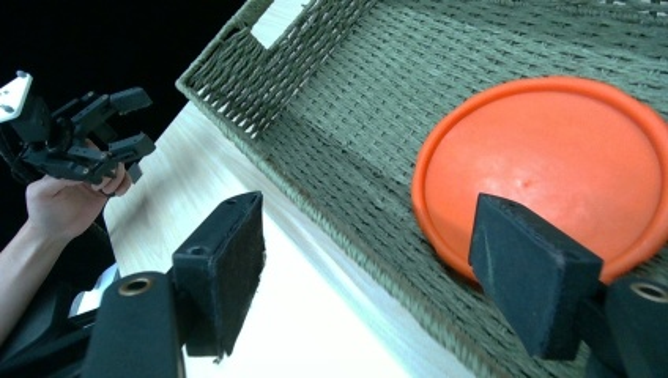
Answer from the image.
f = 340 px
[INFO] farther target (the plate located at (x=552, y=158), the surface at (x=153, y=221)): the surface at (x=153, y=221)
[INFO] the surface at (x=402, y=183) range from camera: 28.8 cm
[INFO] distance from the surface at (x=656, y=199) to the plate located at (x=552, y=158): 5.5 cm
